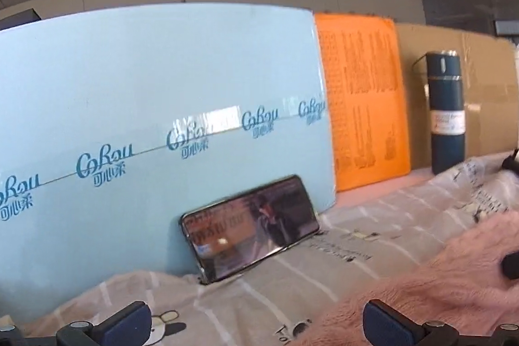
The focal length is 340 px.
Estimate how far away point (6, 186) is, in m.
0.216
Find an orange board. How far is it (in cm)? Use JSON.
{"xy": [366, 100], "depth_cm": 50.8}
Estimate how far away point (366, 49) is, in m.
0.483
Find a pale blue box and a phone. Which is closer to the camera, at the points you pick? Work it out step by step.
Pale blue box: at (97, 113), depth: about 25.4 cm
Phone: at (253, 227), depth: about 35.6 cm
Comparison: 25.4 < 35.6
Closer to the camera: pale blue box
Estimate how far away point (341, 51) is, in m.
0.471
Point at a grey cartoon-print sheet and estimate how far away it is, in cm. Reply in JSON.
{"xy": [257, 272], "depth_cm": 32.3}
